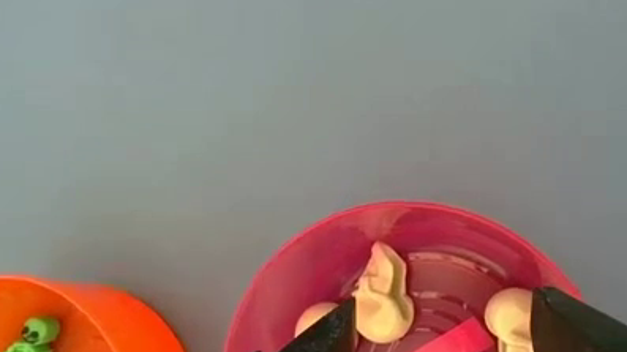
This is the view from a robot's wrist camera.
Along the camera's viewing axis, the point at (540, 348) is 8.9 cm out.
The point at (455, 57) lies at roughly 18.5 cm from the camera.
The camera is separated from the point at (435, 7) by 19.0 cm.
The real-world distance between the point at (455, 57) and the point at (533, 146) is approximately 4.3 cm.
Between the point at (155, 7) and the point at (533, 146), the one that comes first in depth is the point at (533, 146).
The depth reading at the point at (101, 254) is 23.8 cm.
